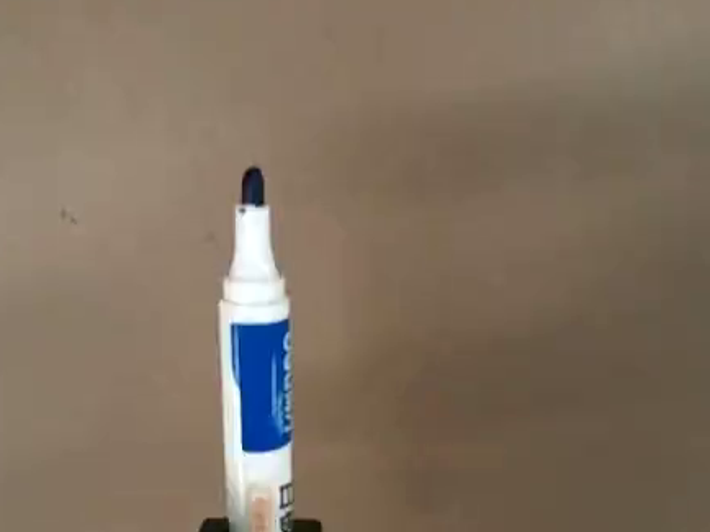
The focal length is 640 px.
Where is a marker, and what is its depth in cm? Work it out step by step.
Position in the image: (256, 306)
Endpoints: (225, 450), (290, 448)
Span in pixels = √((290 - 225)² + (450 - 448)²) = 65 px
True span ≈ 1.4 cm
Depth = focal length · true span / span in pixels = 640 · 1.4 / 65 = 13.8 cm
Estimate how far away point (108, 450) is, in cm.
26.0
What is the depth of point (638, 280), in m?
0.232
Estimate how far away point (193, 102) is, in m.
0.223
